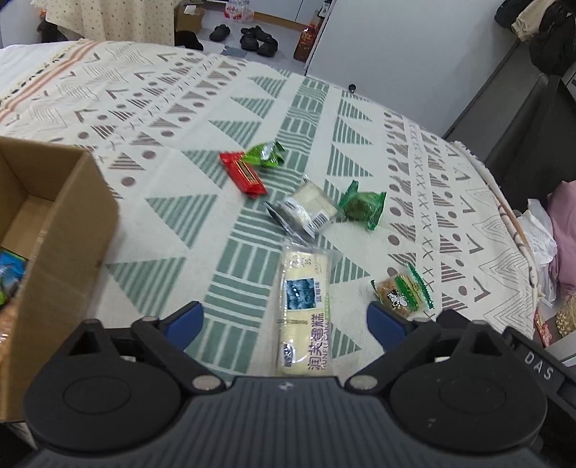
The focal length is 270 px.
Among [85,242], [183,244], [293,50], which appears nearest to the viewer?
[85,242]

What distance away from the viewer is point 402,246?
12.47 inches

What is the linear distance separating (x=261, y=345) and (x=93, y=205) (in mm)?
176

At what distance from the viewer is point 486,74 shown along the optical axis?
93.0cm

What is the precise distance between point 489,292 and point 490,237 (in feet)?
0.364

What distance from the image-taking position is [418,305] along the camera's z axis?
252 millimetres

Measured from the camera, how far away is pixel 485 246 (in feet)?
1.182

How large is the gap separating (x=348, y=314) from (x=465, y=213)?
30.9 centimetres

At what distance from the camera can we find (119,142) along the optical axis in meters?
0.282

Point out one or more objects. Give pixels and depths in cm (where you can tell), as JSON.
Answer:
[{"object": "patterned cloth", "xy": [180, 202], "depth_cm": 26.3}, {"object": "cardboard box", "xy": [54, 223]}, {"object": "long cake packet", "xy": [304, 306], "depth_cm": 21.5}]

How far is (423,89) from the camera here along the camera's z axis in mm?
1183

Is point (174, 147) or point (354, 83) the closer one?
point (174, 147)

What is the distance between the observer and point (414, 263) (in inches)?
12.20

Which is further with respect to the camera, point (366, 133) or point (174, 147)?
point (366, 133)

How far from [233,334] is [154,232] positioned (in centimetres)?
12.3

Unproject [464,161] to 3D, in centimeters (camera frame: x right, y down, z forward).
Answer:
(39.6, -17.4, 47.7)

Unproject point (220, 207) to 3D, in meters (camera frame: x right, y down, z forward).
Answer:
(-0.068, -0.033, 0.274)

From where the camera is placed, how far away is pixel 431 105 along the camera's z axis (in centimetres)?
124.1
